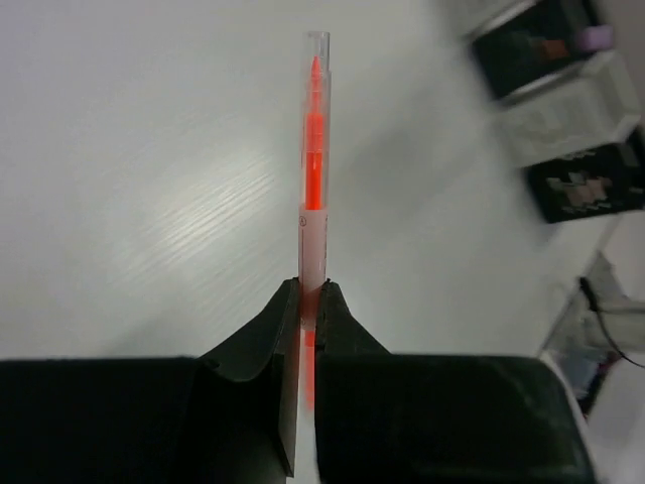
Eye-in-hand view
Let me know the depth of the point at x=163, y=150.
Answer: 0.276 meters
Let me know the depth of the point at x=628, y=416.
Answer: 0.563 meters
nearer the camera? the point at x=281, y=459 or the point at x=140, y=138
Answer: the point at x=281, y=459
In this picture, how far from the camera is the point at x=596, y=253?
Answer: 0.575 meters
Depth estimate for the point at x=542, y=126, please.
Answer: 0.452 meters
